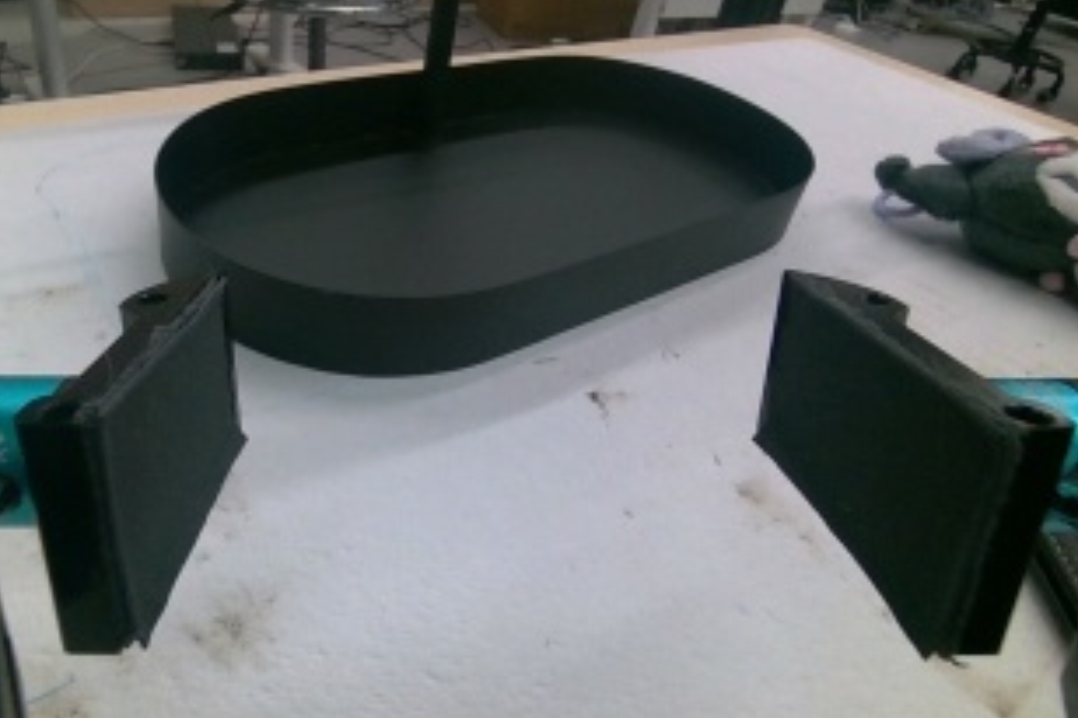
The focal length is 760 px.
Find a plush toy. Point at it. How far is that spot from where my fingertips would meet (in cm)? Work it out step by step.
Where the fingertips would meet: at (499, 362), depth ≈ 11.4 cm
Plush toy: at (1058, 215), depth ≈ 31.0 cm
Ahead = object depth - fingertip depth = 31.0 - 11.4 = 19.6 cm
Right of the fingertips ≈ 24.8 cm
Down from the fingertips ≈ -4.7 cm
Distance = √(ahead² + right² + down²) = √(19.6² + 24.8² + (-4.7)²) = 32.0 cm
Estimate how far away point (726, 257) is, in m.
0.304
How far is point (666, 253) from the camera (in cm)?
27.4
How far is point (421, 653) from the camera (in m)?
0.164
